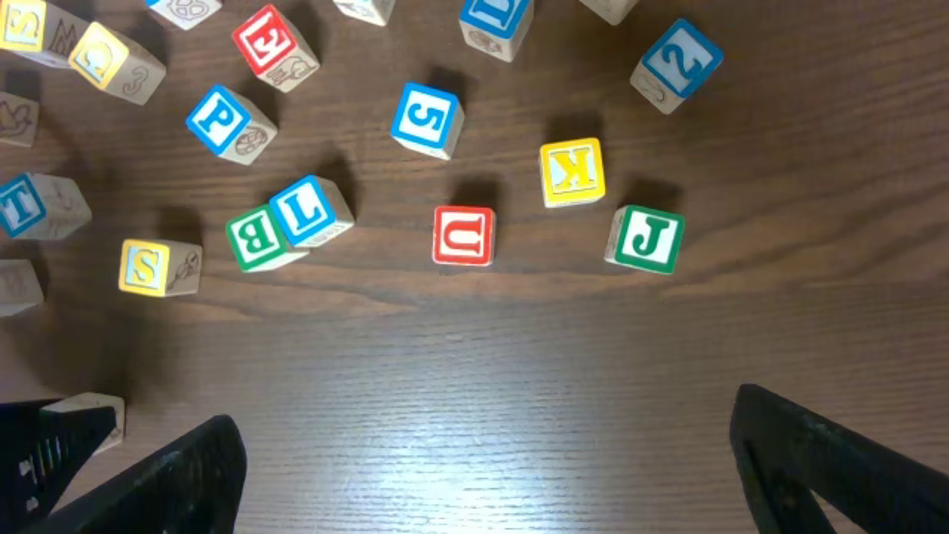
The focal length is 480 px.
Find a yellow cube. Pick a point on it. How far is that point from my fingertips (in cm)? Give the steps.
Where the fingertips would meet: pixel (468, 441), depth ≈ 9.5 cm
Yellow cube: pixel (571, 157), depth ≈ 24.4 cm
Forward = object depth - fingertip depth = 24.4 - 9.5 = 14.9 cm
Right of the fingertips ≈ 5.2 cm
Down from the fingertips ≈ -8.9 cm
Total distance = √(forward² + right² + down²) = √(14.9² + 5.2² + (-8.9)²) = 18.1 cm
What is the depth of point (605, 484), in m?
0.277
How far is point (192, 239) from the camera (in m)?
0.304
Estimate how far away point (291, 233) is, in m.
0.264
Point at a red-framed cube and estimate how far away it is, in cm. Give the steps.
Position in the image: (463, 244)
Edge pixels: (433, 234), (494, 237)
Apparent span = √((494 - 433)² + (237 - 234)²) = 61 px
True span ≈ 3.2 cm
Distance from the camera = focal length × true span / apparent span = 480 × 3.2 / 61 = 25.2 cm
